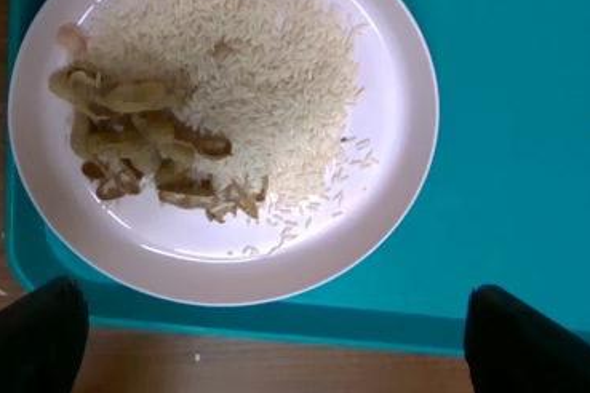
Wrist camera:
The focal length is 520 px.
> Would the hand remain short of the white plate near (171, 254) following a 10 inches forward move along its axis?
no
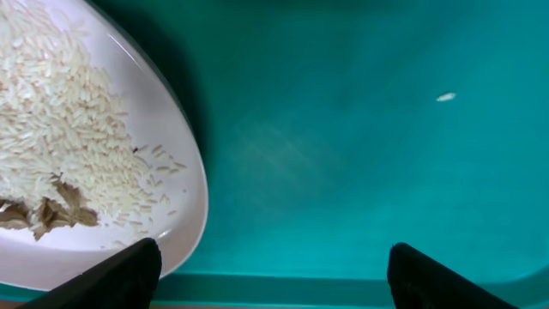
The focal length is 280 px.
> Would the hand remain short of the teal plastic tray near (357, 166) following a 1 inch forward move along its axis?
yes
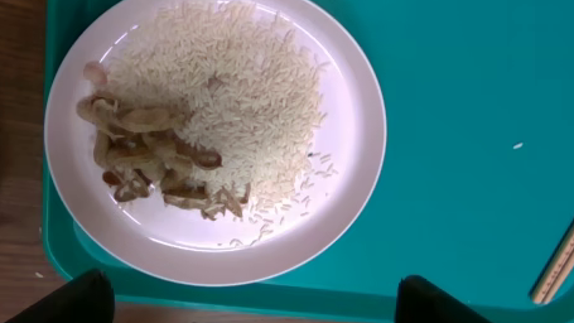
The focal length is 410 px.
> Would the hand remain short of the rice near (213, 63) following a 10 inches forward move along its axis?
no
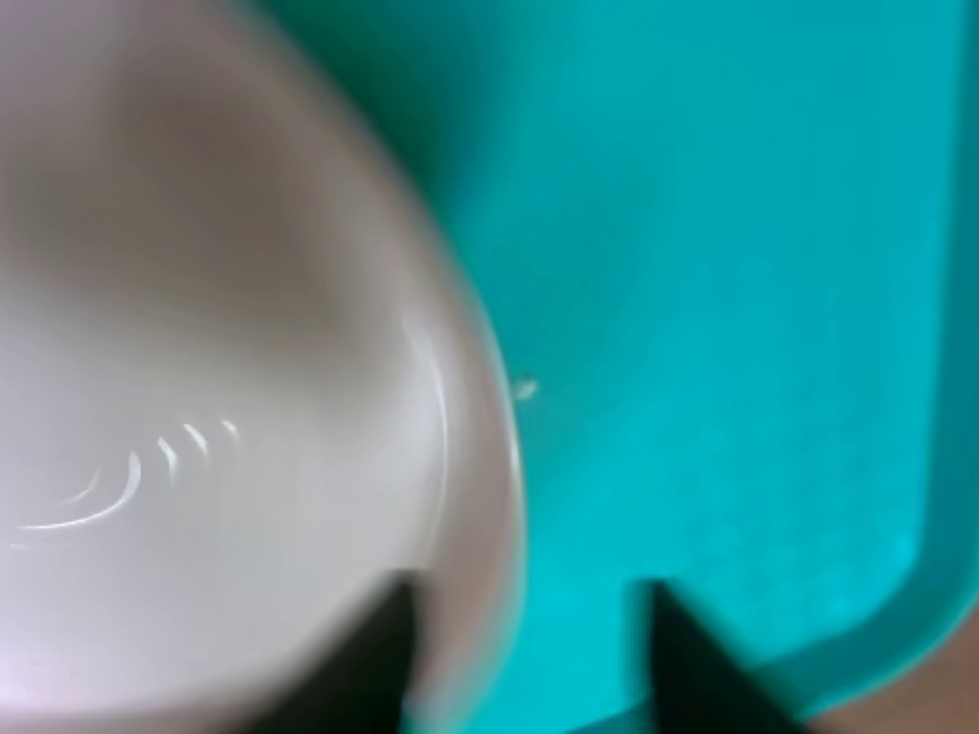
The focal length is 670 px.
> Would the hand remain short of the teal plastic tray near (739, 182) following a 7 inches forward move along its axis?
no
